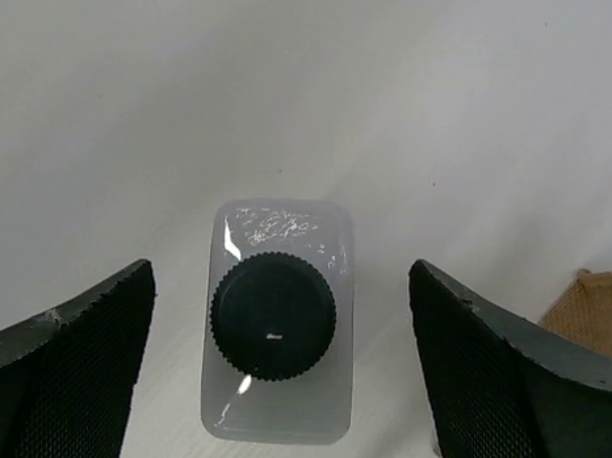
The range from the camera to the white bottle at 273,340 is 13 cm.
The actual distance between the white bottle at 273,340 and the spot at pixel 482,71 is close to 27 cm.
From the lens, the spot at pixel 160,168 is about 33 cm away.
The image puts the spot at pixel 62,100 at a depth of 34 cm.
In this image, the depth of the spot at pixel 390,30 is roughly 34 cm.
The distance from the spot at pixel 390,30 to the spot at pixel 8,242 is 29 cm.
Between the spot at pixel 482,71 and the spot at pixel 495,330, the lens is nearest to the spot at pixel 495,330.
